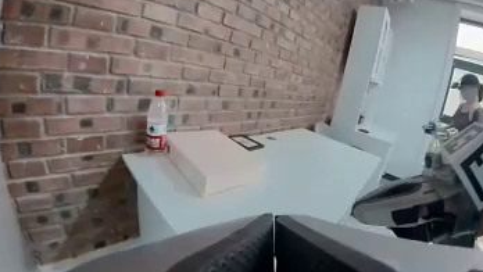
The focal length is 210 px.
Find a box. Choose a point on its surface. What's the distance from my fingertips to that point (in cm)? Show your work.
Where the fingertips would meet: at (286, 210), depth ~ 11.0 cm
Box: at (213, 163), depth ~ 59.8 cm
Forward = object depth - fingertip depth = 59.8 - 11.0 = 48.8 cm
Right of the fingertips ~ -18.2 cm
Down from the fingertips ~ 9.3 cm
Total distance = sqrt(forward**2 + right**2 + down**2) = sqrt(48.8**2 + (-18.2)**2 + 9.3**2) = 52.9 cm
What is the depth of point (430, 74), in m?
2.46
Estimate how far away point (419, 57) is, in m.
2.52
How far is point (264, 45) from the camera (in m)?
1.03
